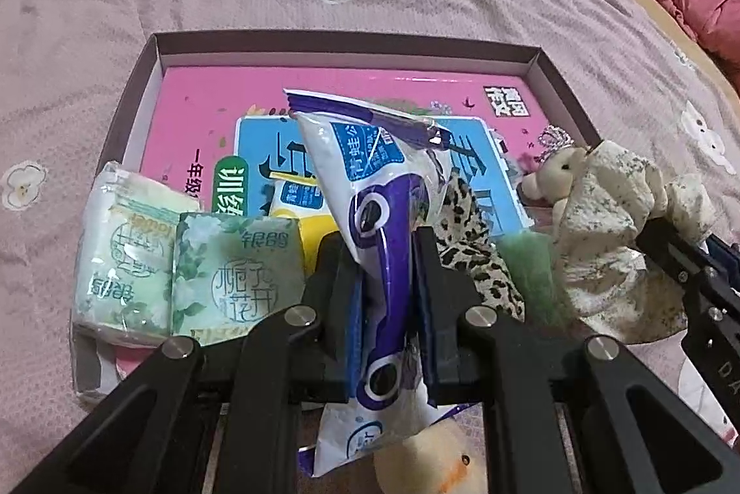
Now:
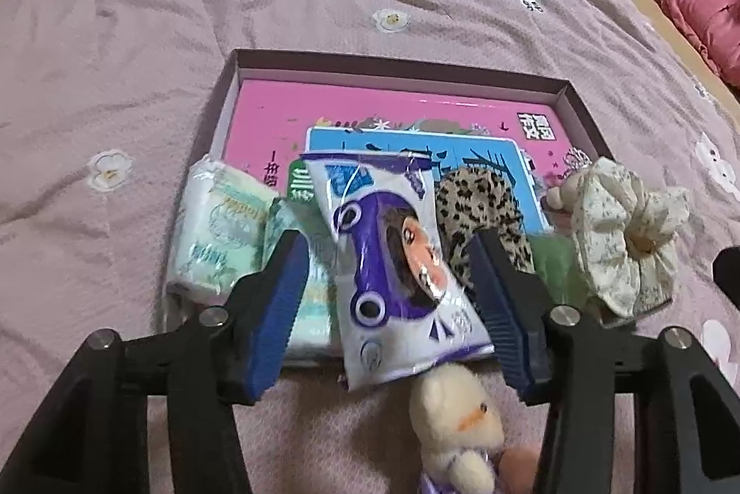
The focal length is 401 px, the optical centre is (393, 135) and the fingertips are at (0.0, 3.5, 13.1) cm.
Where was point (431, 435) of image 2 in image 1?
out of view
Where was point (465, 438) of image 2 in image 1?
out of view
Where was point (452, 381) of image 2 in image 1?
[432, 438]
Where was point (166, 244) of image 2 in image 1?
[76, 272]
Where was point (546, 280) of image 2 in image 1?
[523, 288]
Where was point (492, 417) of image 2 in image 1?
[476, 467]
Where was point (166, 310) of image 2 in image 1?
[75, 353]
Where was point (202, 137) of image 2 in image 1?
[112, 139]
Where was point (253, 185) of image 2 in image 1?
[165, 195]
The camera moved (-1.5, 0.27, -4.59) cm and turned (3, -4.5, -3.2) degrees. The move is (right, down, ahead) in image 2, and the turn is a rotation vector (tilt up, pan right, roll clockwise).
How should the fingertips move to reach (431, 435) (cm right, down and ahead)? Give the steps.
Match in image 1: out of view, so can't triangulate
Depth by eye ≈ 13.0 cm
Right of the camera ≈ 1.6 cm
Down from the camera ≈ 12.3 cm
Offset = (right, down, depth) - fingertips = (1.6, 12.3, 13.0) - (0.0, 3.5, 13.1) = (1.6, 8.8, -0.1) cm
Would the fingertips close on that exact spot? no
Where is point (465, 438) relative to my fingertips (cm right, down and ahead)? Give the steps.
Match in image 1: out of view, so can't triangulate
Depth by eye ≈ 12.9 cm
Right of the camera ≈ 3.0 cm
Down from the camera ≈ 12.5 cm
Offset = (right, down, depth) - fingertips = (3.0, 12.5, 12.9) - (0.0, 3.5, 13.1) = (3.0, 9.0, -0.2) cm
Would the fingertips close on that exact spot? no
